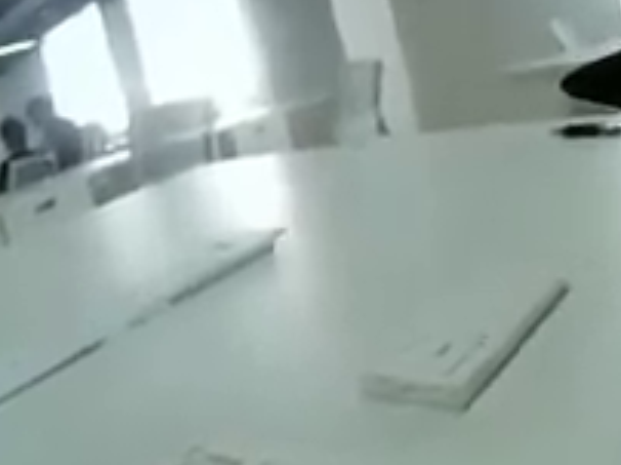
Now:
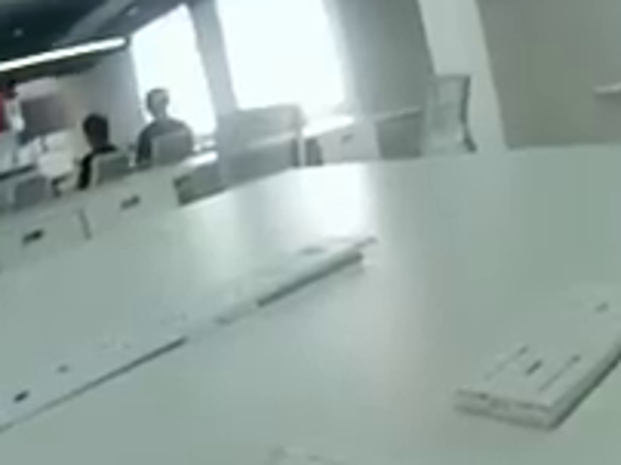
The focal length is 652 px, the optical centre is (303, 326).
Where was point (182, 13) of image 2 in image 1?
[93, 12]
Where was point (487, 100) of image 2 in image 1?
[399, 84]
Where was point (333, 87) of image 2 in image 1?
[246, 79]
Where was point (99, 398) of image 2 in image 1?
[23, 408]
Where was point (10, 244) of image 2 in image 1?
out of view
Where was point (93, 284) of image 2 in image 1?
[12, 292]
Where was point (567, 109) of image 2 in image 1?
[480, 89]
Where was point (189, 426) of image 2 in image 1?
[111, 430]
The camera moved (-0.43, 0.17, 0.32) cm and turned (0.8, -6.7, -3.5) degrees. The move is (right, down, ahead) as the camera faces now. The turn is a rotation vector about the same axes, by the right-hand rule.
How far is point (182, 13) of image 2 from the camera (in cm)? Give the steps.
Same point in image 1: (93, 12)
Lens distortion: too large to triangulate
Depth by eye ≈ 581.4 cm
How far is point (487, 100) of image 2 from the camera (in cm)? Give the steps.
Same point in image 1: (399, 84)
Lens distortion: too large to triangulate
Depth by eye ≈ 426.0 cm
